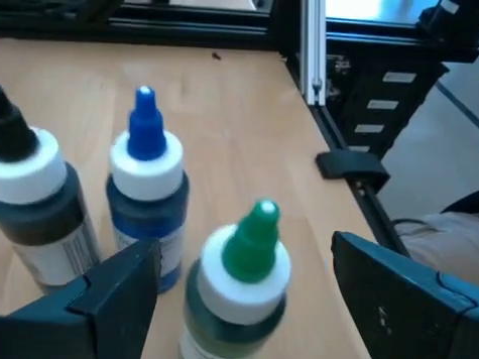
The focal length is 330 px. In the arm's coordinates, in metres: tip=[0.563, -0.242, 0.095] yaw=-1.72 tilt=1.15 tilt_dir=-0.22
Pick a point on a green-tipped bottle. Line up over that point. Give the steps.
Green-tipped bottle: pixel (242, 272)
Spot straight below the gripper: (211, 335)
Gap right in the image ≈ -0.004 m
Gap up in the image ≈ -0.019 m (as if seen from straight overhead; perspective puts the point's pixel above the landing spot)
Image right, in the arm's axes = (cos(yaw), sin(yaw)) = (cos(-1.72), sin(-1.72)) = (-0.149, -0.989)
Image up, in the arm's axes = (-sin(yaw), cos(yaw)) = (0.989, -0.149)
Move = gap right × image right + gap up × image up = -0.004 × (-0.149, -0.989) + (-0.019) × (0.989, -0.149) = (-0.018, 0.007) m
Target = tip + move = (0.563, -0.242) + (-0.018, 0.007) = (0.545, -0.235) m
Distance to move = √((-0.018)² + 0.007²) = 0.019 m
Lined up already (within 0.02 m)? 0.019 < 0.02, so yes
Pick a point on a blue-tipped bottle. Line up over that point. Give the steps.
Blue-tipped bottle: pixel (148, 171)
Spot straight below the gripper: (211, 335)
Gap right in the image ≈ -0.034 m
Gap up in the image ≈ 0.019 m
Image right, in the arm's axes = (cos(yaw), sin(yaw)) = (cos(-1.72), sin(-1.72)) = (-0.149, -0.989)
Image up, in the arm's axes = (-sin(yaw), cos(yaw)) = (0.989, -0.149)
Move = gap right × image right + gap up × image up = -0.034 × (-0.149, -0.989) + 0.019 × (0.989, -0.149) = (0.024, 0.031) m
Target = tip + move = (0.563, -0.242) + (0.024, 0.031) = (0.587, -0.211) m
Distance to move = √(0.024² + 0.031²) = 0.039 m
Lined up already (within 0.02 m)? 0.039 ≥ 0.02, so no
